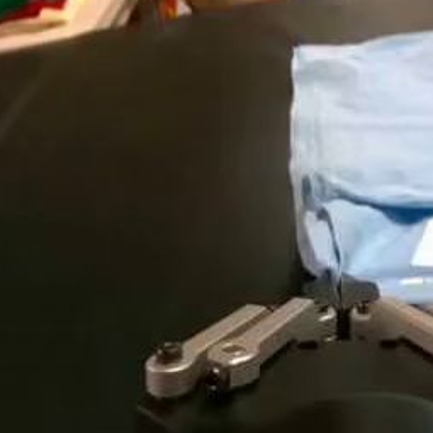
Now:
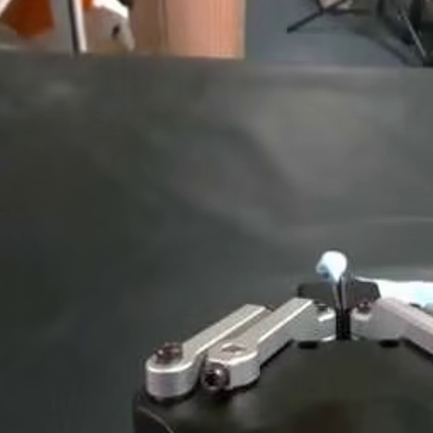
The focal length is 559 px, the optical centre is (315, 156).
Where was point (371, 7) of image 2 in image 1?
hidden
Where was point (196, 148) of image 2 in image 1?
[248, 36]
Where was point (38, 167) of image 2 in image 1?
[166, 58]
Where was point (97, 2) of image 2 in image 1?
hidden
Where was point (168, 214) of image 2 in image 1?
[236, 59]
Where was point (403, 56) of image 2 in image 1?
out of view
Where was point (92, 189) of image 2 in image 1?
[195, 59]
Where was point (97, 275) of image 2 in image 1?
[204, 83]
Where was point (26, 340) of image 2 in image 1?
[176, 105]
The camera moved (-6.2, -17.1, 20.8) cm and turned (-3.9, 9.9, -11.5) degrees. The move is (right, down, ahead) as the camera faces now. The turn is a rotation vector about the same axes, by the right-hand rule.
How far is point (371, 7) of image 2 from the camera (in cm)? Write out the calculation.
Same point in image 1: hidden, so can't triangulate
Estimated depth ≈ 236.2 cm
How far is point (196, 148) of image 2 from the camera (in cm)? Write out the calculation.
Same point in image 1: (248, 36)
Lens distortion: small
Without the rotation = (248, 36) rotated by (3.9, -9.9, 11.5) degrees = (176, -31)
Shift in y = -31 - 148 = -179 px
Pixels from centre = -31 - 156 = -187 px
Depth = (focal length × move down - pixels from centre × move ahead) / shift = (559 × (-17.1) - (-187) × 20.8) / (-179) = (-9558.9 - (-3889.6)) / (-179) = -5669.3 / (-179) = 31.7 cm
